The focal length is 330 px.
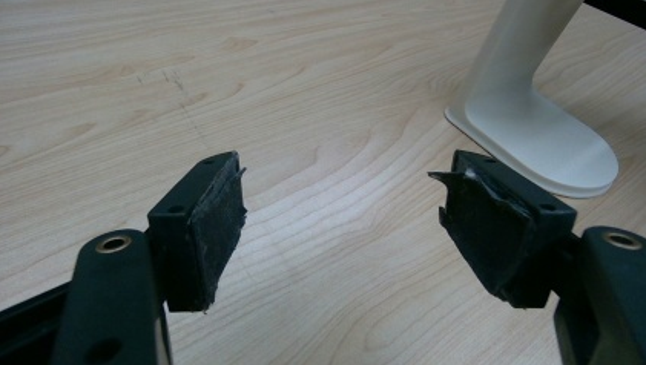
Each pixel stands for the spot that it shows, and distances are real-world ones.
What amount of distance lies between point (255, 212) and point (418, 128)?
0.15 meters

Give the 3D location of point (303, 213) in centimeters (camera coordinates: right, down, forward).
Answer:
(-1.2, 2.0, 20.9)

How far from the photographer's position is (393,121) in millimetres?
280

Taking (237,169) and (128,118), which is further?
(128,118)

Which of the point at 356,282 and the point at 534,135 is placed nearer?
the point at 356,282

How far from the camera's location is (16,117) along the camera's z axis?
230mm

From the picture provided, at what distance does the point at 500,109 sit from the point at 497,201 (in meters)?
0.24

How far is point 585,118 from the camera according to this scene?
0.32m

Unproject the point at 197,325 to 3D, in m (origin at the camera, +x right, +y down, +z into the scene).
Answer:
(-0.061, 0.069, 0.160)

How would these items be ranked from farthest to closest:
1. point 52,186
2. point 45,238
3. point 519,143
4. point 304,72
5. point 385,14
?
point 385,14
point 304,72
point 519,143
point 52,186
point 45,238

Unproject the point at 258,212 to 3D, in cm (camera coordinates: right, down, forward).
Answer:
(-4.0, 1.8, 20.5)

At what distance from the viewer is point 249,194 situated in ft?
0.70

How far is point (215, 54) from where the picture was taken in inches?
12.23

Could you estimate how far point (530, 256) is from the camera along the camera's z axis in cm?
7.5

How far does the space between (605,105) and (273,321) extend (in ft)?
1.28

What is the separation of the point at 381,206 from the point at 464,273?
0.06 m

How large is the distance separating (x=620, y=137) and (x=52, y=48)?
0.52 m

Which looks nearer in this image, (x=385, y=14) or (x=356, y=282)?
(x=356, y=282)

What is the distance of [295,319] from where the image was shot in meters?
0.17

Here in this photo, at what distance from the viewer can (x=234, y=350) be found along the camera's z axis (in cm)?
15.5

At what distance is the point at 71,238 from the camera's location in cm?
18.0

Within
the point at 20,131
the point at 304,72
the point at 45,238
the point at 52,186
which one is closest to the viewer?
the point at 45,238

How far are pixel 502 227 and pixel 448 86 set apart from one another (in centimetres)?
27.7
